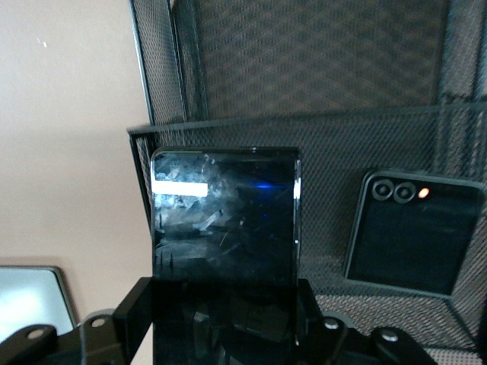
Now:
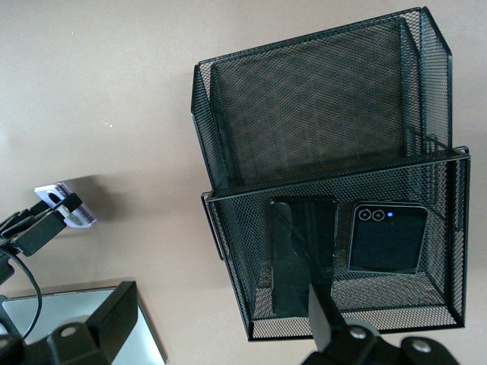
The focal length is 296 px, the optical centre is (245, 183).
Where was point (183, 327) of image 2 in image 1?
hidden
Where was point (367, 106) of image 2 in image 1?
[391, 57]
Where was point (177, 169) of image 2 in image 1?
[128, 120]
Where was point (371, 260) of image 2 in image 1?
[383, 266]
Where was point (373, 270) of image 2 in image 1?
[383, 282]
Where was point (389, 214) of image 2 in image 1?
[422, 193]
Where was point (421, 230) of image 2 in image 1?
[470, 225]
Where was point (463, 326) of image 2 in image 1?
out of view
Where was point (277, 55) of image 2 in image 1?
out of view
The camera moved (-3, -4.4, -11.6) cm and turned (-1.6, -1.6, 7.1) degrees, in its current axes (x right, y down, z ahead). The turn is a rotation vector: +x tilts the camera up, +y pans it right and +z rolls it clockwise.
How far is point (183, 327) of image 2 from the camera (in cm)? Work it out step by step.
In image 1: hidden, so can't triangulate
Estimated depth: about 58.0 cm
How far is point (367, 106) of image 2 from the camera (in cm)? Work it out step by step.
In image 1: (391, 57)
Lens distortion: small
Corrected for the turn = (391, 57) rotated by (1.6, 1.6, -7.1) degrees = (386, 27)
Shift in y = 27 - 106 = -79 px
Pixels from centre = 27 - 183 = -156 px
Depth = (focal length * move down - pixels from centre * move ahead) / shift = (296 * (-4.4) - (-156) * (-11.6)) / (-79) = (-1302.4 - 1809.6) / (-79) = -3112 / (-79) = 39.4 cm
